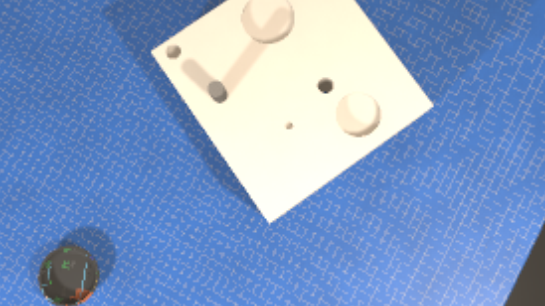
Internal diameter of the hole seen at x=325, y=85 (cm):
1.6
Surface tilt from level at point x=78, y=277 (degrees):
0
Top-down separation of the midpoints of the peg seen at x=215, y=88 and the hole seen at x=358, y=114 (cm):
13.8
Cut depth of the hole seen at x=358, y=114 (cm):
0.8
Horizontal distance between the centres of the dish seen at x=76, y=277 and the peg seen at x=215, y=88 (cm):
24.2
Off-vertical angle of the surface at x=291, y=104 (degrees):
90
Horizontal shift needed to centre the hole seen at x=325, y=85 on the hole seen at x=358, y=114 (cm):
4.3
